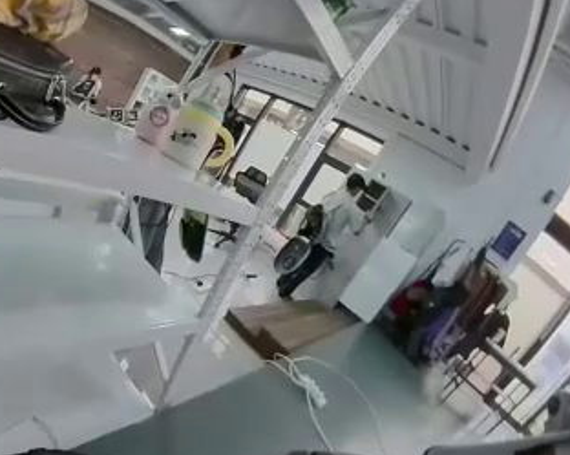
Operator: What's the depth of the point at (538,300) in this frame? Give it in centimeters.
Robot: 290
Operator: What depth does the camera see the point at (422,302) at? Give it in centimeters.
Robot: 306
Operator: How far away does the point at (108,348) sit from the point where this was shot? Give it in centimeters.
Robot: 53
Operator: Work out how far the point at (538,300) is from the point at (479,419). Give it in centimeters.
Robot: 193
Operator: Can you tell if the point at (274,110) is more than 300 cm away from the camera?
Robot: yes
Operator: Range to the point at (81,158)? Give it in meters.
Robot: 0.35
